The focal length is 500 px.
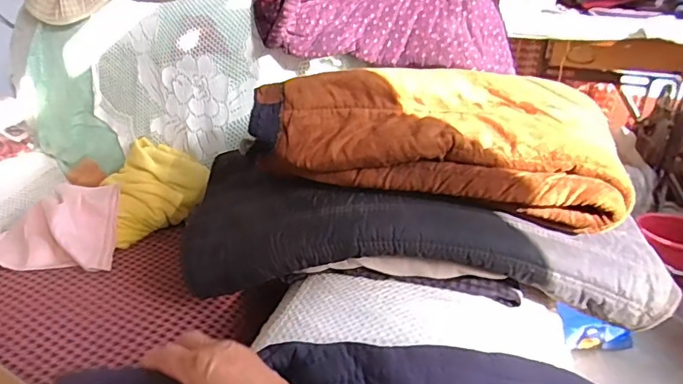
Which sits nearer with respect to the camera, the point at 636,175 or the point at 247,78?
the point at 247,78

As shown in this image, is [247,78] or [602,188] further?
[247,78]

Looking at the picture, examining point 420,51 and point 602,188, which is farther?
point 420,51

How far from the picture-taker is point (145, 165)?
976mm

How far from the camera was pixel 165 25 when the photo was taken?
93.7cm

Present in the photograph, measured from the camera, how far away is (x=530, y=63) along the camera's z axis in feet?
8.640

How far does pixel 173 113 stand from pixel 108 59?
0.185 meters

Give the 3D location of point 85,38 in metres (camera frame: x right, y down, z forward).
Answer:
(-0.536, -0.321, 0.998)

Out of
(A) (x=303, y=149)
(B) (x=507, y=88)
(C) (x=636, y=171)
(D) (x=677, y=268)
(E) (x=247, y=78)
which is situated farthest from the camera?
(C) (x=636, y=171)

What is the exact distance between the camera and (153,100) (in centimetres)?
100.1

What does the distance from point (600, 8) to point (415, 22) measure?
144.0 centimetres

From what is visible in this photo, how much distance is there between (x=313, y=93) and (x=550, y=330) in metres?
1.089

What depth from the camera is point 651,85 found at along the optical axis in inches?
91.59

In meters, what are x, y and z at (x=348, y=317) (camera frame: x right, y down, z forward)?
(0.006, 0.147, 0.591)

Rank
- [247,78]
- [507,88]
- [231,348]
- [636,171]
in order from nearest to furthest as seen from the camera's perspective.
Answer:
[231,348] < [507,88] < [247,78] < [636,171]

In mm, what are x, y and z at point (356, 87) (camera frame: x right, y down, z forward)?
(17, -137, 658)

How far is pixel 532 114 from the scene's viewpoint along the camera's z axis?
655mm

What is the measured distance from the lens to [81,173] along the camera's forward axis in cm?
108.9

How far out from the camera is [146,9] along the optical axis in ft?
3.153

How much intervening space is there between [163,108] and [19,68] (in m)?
0.423

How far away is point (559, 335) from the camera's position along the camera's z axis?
55.13 inches

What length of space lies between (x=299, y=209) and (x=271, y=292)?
24.0 centimetres

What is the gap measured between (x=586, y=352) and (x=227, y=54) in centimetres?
124.5
